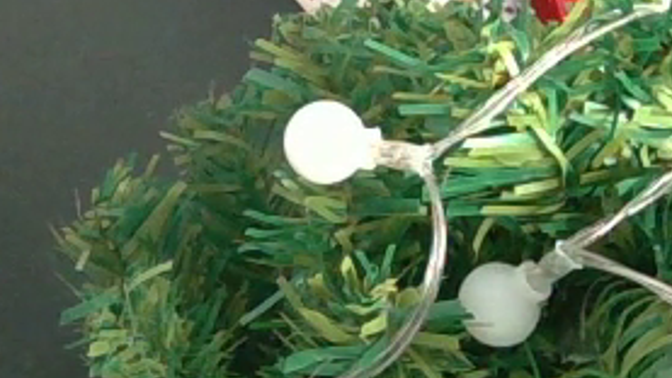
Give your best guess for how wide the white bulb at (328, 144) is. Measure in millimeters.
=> 15 mm
